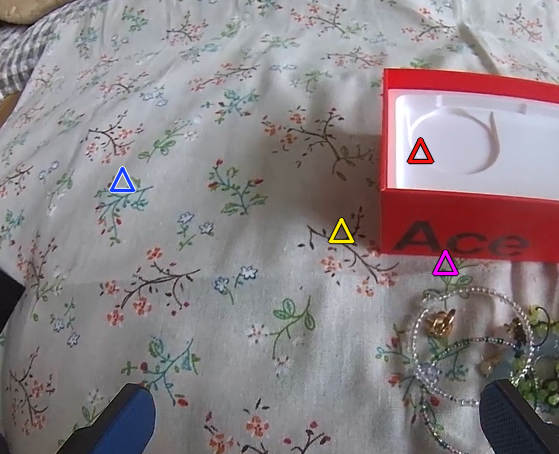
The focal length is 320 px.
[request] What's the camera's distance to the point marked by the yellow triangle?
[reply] roughly 21.2 cm
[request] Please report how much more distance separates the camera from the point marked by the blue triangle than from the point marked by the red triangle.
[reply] roughly 6.5 cm
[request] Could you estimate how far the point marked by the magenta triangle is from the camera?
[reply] roughly 19.3 cm
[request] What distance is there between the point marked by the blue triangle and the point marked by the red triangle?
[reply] roughly 19.9 cm
